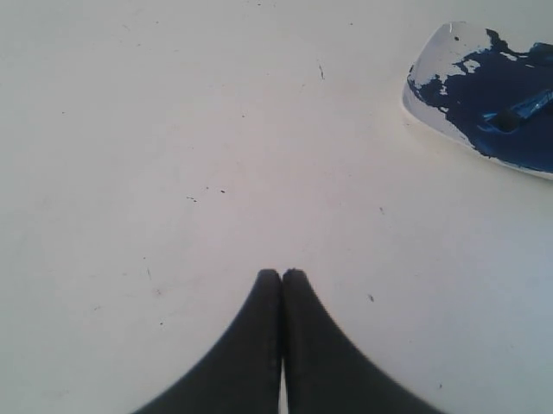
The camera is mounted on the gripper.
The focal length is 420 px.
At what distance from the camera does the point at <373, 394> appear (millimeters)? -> ~63 millimeters
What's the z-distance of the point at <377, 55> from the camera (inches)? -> ~19.4 inches
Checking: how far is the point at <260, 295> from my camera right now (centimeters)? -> ~9.9 centimeters
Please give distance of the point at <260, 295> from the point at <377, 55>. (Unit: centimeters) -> ~44.9 centimeters
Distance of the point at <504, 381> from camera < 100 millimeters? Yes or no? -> no
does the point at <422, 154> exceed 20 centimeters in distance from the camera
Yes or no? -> yes
